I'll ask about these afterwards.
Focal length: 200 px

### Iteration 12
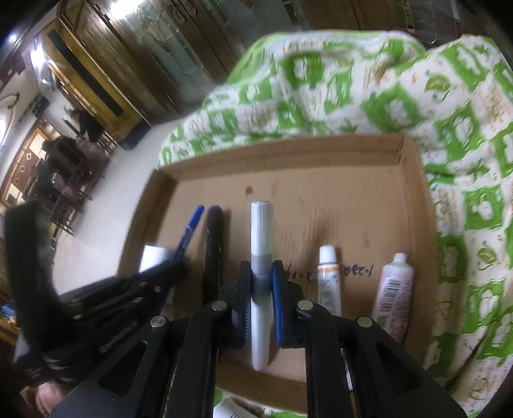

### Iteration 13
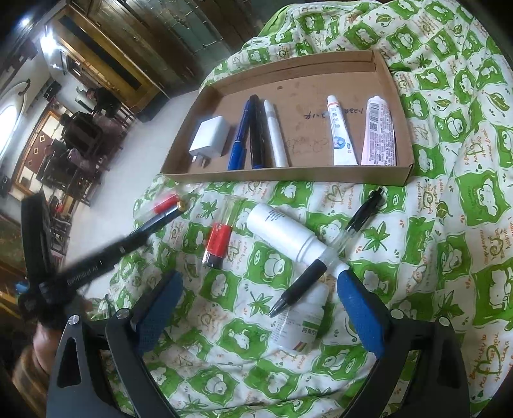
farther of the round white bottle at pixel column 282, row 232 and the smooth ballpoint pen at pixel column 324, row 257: round white bottle
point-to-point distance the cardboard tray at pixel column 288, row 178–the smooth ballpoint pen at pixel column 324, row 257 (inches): 3.5
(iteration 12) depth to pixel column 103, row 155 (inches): 90.0
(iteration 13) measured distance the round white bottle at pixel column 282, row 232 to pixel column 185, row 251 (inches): 4.9
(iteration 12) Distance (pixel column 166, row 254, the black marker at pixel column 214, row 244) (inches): 2.1
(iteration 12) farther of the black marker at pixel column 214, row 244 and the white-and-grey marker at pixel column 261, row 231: black marker
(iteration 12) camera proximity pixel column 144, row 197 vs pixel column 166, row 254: pixel column 166, row 254
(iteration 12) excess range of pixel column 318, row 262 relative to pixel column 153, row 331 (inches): 3.5
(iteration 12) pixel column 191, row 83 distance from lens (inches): 49.4
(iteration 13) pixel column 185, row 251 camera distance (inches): 8.7
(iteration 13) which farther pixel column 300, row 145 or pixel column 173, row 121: pixel column 173, row 121
